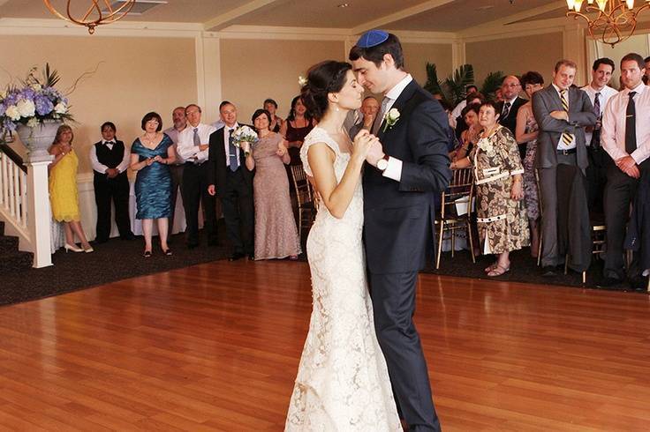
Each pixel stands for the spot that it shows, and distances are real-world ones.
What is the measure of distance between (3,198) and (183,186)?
81.1 inches

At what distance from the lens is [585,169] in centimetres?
826

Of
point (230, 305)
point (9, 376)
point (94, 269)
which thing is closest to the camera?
point (9, 376)

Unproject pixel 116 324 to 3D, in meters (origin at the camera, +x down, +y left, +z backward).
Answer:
(0.81, 1.56, -7.02)

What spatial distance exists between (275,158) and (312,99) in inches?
230

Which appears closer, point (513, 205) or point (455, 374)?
point (455, 374)

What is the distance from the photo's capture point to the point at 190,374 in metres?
5.53

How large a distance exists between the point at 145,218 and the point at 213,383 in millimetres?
5399

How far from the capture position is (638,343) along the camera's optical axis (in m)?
5.75

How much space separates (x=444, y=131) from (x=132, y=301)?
4.70m

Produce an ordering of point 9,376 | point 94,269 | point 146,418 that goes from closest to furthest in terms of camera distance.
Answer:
point 146,418 → point 9,376 → point 94,269

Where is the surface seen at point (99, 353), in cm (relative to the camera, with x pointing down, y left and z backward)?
(90, 148, -613)

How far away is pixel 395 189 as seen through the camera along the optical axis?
383 cm

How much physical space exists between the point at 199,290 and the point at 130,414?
3.50 metres

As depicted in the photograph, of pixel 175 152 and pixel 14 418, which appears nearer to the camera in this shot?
pixel 14 418

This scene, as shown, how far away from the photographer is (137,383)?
17.6ft

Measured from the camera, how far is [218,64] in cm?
1336

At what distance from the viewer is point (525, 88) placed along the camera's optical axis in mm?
8945

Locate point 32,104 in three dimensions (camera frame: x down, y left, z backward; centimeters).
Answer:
(-113, 295, -945)

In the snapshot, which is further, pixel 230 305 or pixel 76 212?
pixel 76 212

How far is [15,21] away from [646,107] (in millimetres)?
7539

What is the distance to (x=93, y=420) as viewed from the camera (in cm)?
473

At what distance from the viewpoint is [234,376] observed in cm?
542
